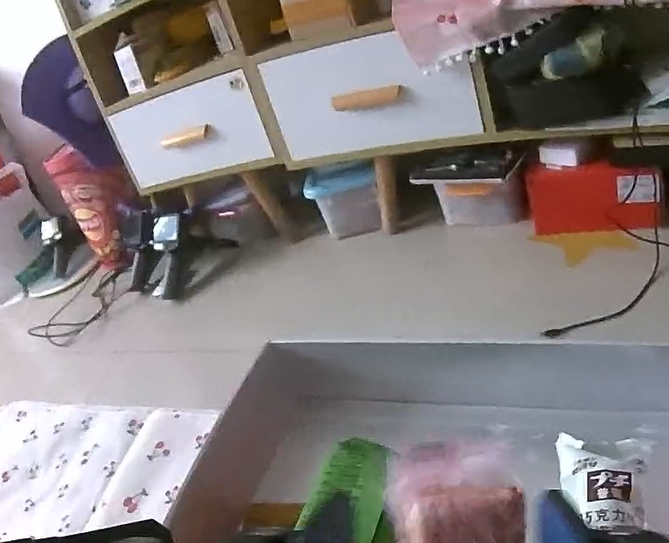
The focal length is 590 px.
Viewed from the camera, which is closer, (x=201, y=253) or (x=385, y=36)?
(x=385, y=36)

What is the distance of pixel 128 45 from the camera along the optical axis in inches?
43.16

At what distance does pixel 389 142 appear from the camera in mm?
993

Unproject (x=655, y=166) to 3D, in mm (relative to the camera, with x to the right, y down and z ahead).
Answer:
(497, -184, 834)

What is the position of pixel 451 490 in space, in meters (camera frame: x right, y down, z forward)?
(0.024, 0.045, 0.115)

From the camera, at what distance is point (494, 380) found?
275 mm

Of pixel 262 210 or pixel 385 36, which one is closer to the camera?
pixel 385 36

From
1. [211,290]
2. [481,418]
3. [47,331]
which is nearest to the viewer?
[481,418]

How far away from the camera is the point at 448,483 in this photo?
0.384 feet

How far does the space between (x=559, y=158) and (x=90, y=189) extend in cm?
106.9

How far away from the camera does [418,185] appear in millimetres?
1141

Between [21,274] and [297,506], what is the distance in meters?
1.661

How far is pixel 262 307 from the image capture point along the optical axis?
3.605ft

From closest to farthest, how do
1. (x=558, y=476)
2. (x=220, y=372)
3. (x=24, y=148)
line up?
(x=558, y=476)
(x=220, y=372)
(x=24, y=148)

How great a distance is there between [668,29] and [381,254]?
651 millimetres

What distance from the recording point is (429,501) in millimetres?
114

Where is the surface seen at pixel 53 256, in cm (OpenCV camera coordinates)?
(-82.2, -6.9, 159.1)

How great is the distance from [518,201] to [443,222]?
0.157 m

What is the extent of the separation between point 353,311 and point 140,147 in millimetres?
593

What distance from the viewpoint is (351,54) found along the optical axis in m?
0.917

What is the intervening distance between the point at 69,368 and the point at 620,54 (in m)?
1.222

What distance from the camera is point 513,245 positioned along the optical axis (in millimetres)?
983

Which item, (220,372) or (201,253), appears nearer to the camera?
(220,372)
